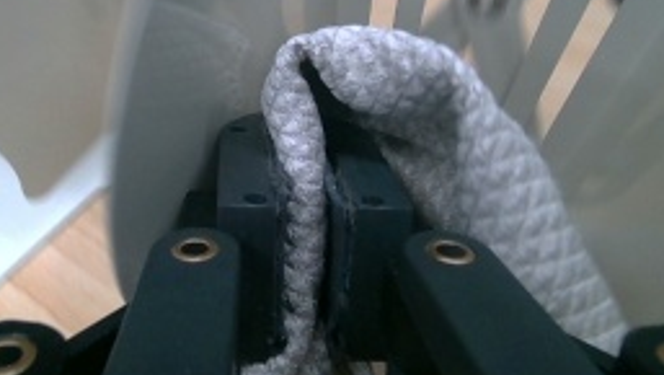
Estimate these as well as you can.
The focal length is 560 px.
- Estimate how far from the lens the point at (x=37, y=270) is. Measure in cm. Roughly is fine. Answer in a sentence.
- Relative to the camera, the point at (x=37, y=270) sits at a depth of 20 cm.
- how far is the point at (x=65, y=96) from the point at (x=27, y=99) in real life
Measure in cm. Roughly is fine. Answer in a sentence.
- The real-world distance between the point at (x=27, y=99) and the point at (x=65, y=96) is approximately 2 cm.
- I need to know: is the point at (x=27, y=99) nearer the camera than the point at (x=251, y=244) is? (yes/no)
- No.
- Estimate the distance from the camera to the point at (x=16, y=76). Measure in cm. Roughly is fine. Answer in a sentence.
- From the lens, the point at (x=16, y=76) is about 16 cm away.
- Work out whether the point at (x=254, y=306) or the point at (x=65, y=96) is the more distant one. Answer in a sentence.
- Checking the point at (x=254, y=306) against the point at (x=65, y=96), the farther from the camera turns out to be the point at (x=65, y=96).
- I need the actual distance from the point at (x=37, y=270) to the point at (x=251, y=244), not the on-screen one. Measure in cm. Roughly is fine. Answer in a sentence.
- The Euclidean distance from the point at (x=37, y=270) to the point at (x=251, y=244) measures 15 cm.
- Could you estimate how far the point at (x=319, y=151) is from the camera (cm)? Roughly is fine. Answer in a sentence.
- Looking through the camera, the point at (x=319, y=151) is about 9 cm away.
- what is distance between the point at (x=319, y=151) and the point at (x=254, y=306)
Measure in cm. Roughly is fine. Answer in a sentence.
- Between the point at (x=319, y=151) and the point at (x=254, y=306), the distance is 3 cm.
